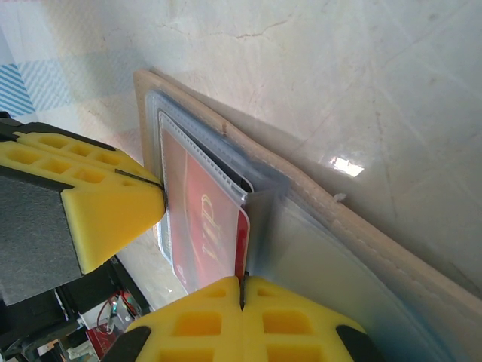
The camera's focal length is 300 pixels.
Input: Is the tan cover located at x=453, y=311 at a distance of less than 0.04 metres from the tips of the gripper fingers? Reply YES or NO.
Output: NO.
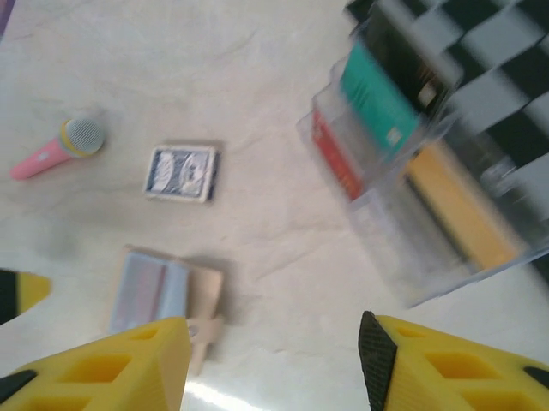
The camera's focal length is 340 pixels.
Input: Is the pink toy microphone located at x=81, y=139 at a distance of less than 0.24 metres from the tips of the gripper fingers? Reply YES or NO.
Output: NO.
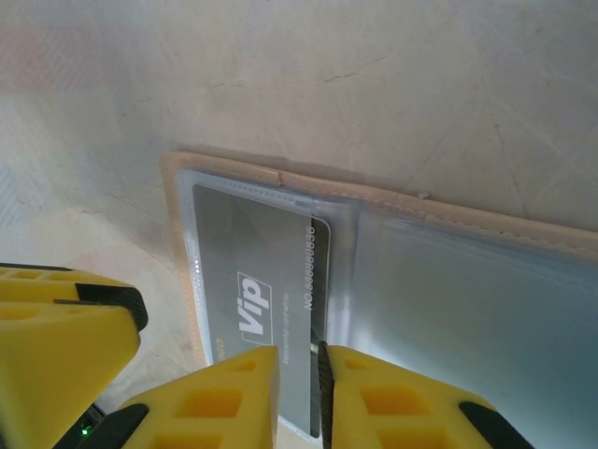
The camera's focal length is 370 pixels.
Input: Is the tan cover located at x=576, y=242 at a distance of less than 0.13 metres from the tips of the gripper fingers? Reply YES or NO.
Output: YES.
